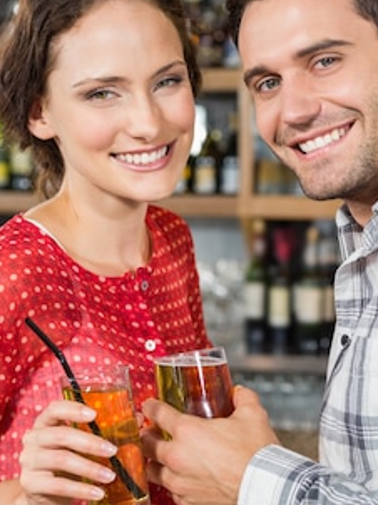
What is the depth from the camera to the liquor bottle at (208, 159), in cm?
428.5
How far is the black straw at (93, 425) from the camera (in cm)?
131.5
